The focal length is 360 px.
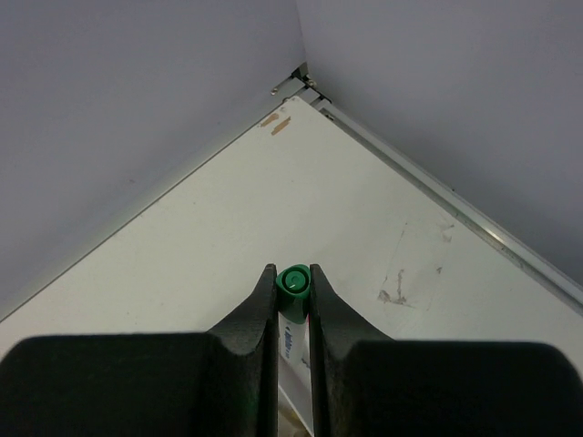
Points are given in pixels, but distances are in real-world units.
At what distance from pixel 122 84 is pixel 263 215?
0.613 feet

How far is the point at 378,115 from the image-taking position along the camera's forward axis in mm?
414

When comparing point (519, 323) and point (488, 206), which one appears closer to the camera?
point (519, 323)

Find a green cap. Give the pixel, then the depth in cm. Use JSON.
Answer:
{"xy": [294, 280], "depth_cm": 12.4}

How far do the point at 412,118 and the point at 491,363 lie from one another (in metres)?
0.375

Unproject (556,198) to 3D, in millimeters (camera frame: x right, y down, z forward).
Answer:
(209, -21, 288)

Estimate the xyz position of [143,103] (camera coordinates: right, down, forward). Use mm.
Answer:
(-161, -125, 369)

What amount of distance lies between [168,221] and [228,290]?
0.371 feet

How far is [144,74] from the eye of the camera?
1.144 feet

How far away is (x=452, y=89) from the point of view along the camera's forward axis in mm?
305

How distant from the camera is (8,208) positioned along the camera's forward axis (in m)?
0.346

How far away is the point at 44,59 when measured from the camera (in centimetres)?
28.7

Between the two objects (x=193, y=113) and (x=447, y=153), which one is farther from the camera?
(x=193, y=113)

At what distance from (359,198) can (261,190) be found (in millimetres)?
107

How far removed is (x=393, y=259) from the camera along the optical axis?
33.7 centimetres

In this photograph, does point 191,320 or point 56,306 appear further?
point 56,306

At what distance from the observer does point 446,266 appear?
1.067 ft

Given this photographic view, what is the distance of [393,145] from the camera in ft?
1.366
